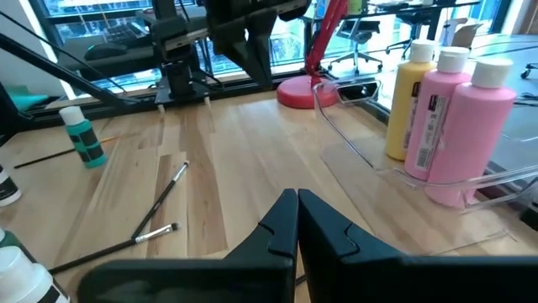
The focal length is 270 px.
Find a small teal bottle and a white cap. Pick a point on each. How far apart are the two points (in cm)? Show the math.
Small teal bottle: pixel (79, 129), depth ≈ 41.8 cm
White cap: pixel (492, 68), depth ≈ 24.5 cm
Gap across the image ≈ 50.1 cm
Depth gap = 41.8 − 24.5 = 17.3 cm
Total distance = √(gap across the image² + depth gap²) = √(50.1² + 17.3²) = 53.0 cm
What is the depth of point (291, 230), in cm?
6.9
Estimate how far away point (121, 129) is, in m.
0.570
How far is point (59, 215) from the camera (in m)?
0.358
